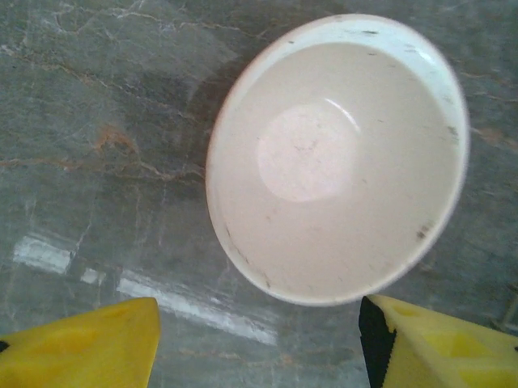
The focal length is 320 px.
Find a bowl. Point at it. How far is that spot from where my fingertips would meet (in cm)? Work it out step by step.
Where the fingertips would meet: pixel (259, 312), depth ≈ 9.4 cm
Bowl: pixel (337, 159), depth ≈ 17.0 cm
Forward = object depth - fingertip depth = 17.0 - 9.4 = 7.6 cm
Right of the fingertips ≈ 4.3 cm
Down from the fingertips ≈ -5.3 cm
Straight-line distance = sqrt(forward^2 + right^2 + down^2) = sqrt(7.6^2 + 4.3^2 + (-5.3)^2) = 10.2 cm
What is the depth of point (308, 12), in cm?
16.0
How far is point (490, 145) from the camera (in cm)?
21.9
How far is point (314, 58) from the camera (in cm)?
12.9
